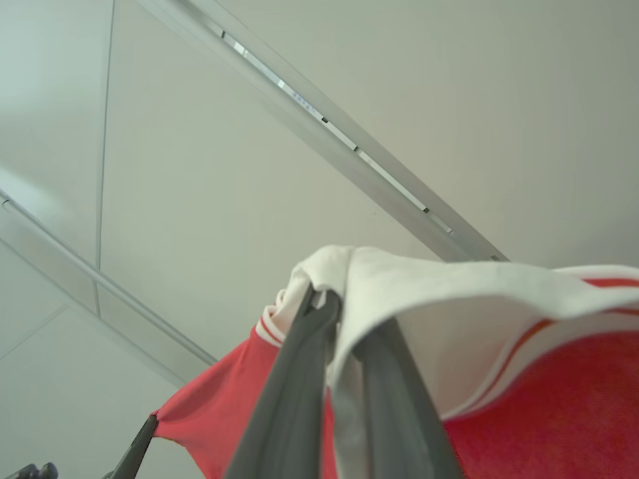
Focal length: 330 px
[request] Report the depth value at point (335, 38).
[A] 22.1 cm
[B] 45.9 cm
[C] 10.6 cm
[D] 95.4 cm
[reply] B
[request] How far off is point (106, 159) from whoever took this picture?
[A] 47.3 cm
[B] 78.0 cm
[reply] B
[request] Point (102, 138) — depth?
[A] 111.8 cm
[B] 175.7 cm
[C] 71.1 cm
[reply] C
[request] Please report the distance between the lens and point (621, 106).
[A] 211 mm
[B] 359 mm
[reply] B
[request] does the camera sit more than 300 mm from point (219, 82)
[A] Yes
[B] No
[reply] A
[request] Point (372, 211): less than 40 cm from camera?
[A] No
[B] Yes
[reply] A
